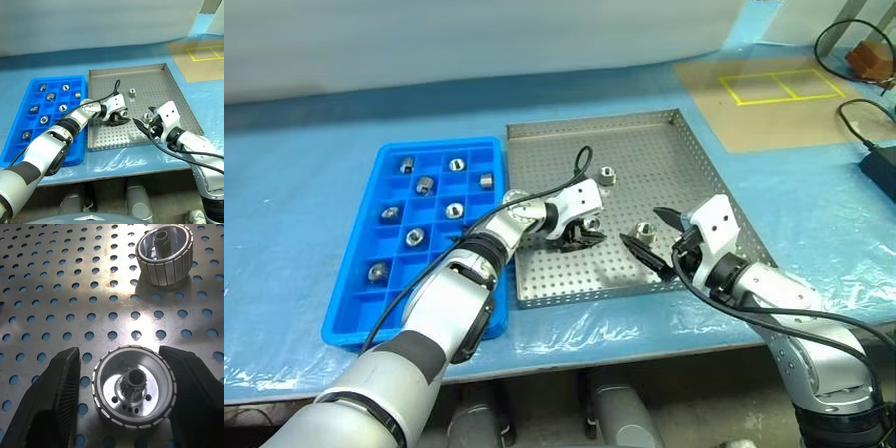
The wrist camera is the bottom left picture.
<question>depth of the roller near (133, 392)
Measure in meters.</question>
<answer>Approximately 0.081 m.</answer>
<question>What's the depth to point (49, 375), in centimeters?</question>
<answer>It's 7.3 cm away.</answer>
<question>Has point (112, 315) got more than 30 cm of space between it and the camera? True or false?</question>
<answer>false</answer>
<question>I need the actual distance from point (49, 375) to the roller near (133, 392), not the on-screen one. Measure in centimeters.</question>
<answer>Roughly 3.7 cm.</answer>
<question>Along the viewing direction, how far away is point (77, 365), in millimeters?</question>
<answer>Roughly 106 mm from the viewpoint.</answer>
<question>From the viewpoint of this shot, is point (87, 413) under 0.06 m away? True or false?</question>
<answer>false</answer>
